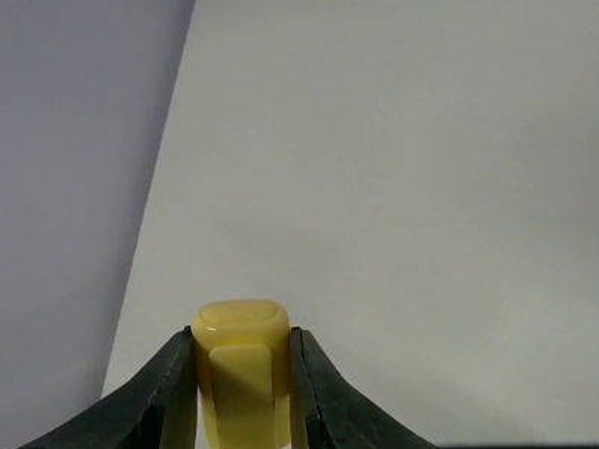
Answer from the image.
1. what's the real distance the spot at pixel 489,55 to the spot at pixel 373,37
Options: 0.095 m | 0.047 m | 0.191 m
0.095 m
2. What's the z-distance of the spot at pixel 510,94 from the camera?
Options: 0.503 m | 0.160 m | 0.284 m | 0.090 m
0.284 m
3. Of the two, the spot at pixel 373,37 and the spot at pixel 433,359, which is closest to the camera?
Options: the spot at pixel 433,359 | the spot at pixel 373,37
the spot at pixel 433,359
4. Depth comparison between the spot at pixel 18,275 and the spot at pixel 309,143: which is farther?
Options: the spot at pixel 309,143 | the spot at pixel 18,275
the spot at pixel 18,275
